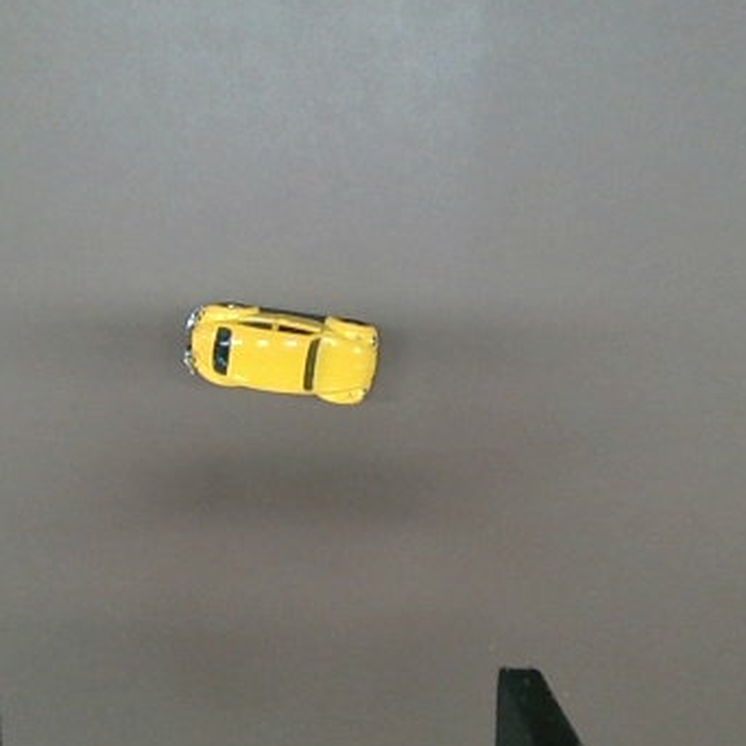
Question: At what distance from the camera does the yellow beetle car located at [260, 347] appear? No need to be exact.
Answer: 46 centimeters

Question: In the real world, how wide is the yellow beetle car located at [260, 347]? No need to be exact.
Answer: 5 centimeters

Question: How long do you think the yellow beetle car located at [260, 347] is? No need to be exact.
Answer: 11 centimeters

